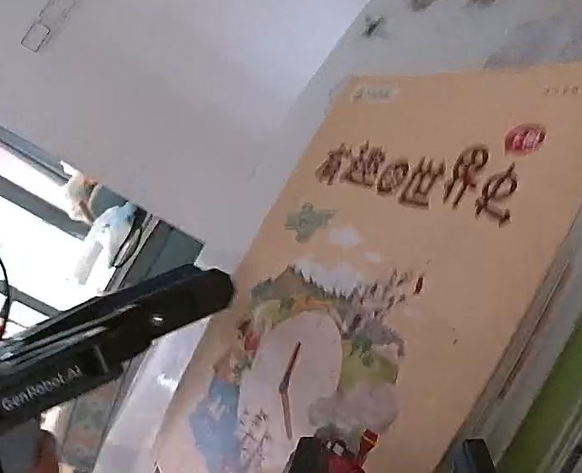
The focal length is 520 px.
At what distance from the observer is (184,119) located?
1418 mm

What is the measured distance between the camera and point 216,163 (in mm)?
1476

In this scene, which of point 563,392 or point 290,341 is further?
point 290,341

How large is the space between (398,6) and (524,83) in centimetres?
40.7

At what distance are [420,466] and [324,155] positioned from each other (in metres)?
0.157

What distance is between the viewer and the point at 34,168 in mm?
2573

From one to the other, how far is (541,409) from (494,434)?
14 millimetres

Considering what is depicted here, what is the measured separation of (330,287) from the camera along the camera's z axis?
0.181 meters

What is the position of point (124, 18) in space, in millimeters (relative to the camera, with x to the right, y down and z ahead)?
(-481, -610, 1301)

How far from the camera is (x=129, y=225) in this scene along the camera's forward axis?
1.595 meters

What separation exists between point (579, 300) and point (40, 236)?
116.95 inches

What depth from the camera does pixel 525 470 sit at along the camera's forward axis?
109 millimetres

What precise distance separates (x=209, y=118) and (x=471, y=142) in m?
1.349

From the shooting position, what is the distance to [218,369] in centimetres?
22.0

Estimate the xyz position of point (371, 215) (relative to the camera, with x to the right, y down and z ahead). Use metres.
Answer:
(0.029, -0.008, 0.185)

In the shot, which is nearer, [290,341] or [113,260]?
[290,341]

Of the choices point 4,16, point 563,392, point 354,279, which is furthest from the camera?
point 4,16

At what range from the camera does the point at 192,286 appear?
0.766 feet

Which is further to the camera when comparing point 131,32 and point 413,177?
point 131,32

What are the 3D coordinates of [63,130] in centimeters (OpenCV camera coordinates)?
(-63.4, -30.5, 131.3)

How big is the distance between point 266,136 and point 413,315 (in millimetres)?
1402

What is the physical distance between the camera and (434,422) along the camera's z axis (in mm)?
118

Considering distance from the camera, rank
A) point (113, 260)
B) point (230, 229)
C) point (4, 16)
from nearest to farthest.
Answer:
point (230, 229), point (4, 16), point (113, 260)
